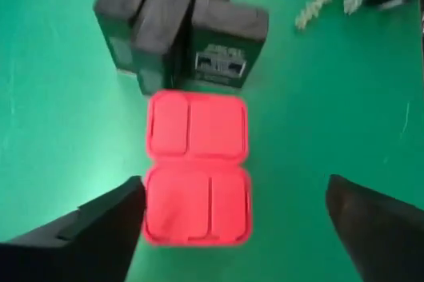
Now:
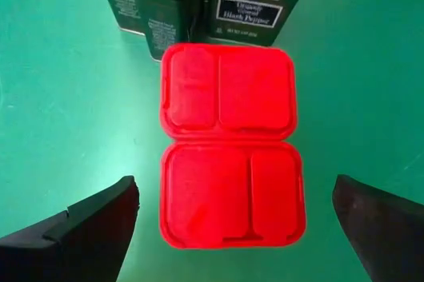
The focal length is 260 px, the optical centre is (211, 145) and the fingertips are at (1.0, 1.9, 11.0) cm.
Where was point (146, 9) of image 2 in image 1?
[138, 61]
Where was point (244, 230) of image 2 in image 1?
[204, 231]
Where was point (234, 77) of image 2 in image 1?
[202, 118]
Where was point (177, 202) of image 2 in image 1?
[155, 209]
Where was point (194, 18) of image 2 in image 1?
[176, 69]
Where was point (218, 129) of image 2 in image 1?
[188, 156]
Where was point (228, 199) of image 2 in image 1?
[193, 208]
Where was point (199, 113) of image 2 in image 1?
[175, 143]
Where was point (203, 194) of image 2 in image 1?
[174, 203]
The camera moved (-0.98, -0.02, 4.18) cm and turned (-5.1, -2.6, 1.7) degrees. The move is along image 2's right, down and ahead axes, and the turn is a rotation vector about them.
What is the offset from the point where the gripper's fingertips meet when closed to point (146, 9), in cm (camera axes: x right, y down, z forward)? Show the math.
Match in image 1: (138, 61)
Lens distortion: small
Without the rotation = (138, 61) rotated by (5.1, 2.6, -1.7) degrees = (146, 38)
Parallax in y = 38 - 9 = 29 px
Pixels from centre = 38 - 145 = -107 px
Depth = (focal length × move down - pixels from centre × move ahead) / parallax = (260 × (-0.02) - (-107) × 4.18) / 29 = (-5.2 - (-447.26)) / 29 = 442.06 / 29 = 15.2 cm
Right of the camera = (x - centre x) × depth / focal length = (146 - 211) × 15.2 / 260 = -3.8 cm
Down from the camera = (y - centre y) × depth / focal length = (9 - 145) × 15.2 / 260 = -8.0 cm
Offset = (right, down, depth) - fingertips = (-3.8, -8.0, 15.2) - (1.0, 1.9, 11.0) = (-4.8, -9.9, 4.2) cm
Would the fingertips close on that exact spot? no
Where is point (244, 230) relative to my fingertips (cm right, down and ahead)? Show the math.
Match in image 1: (204, 231)
Lens distortion: small
Without the rotation = (204, 231) rotated by (5.1, 2.6, -1.7) degrees = (218, 206)
Parallax in x = 218 - 244 = -26 px
Pixels from centre = 218 - 211 = 7 px
Depth = (focal length × move right - pixels from centre × move ahead) / parallax = (260 × (-0.98) - 7 × 4.18) / (-26) = (-254.8 - 29.26) / (-26) = -284.06 / (-26) = 10.9 cm
Right of the camera = (x - centre x) × depth / focal length = (244 - 211) × 10.9 / 260 = 1.4 cm
Down from the camera = (y - centre y) × depth / focal length = (230 - 145) × 10.9 / 260 = 3.6 cm
Offset = (right, down, depth) - fingertips = (1.4, 3.6, 10.9) - (1.0, 1.9, 11.0) = (0.4, 1.7, -0.1) cm
Would the fingertips close on that exact spot? maybe
